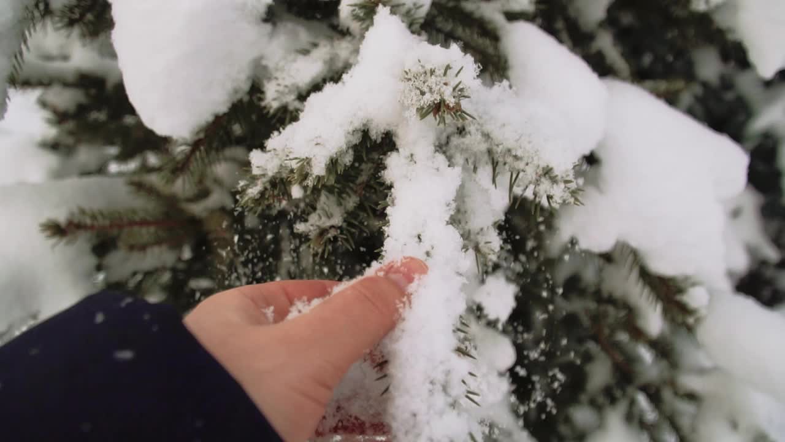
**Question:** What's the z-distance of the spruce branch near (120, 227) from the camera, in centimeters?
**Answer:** 40.3 centimeters

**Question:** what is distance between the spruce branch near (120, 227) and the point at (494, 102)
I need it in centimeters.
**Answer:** 29.9 centimeters

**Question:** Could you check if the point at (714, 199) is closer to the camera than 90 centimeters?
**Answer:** yes

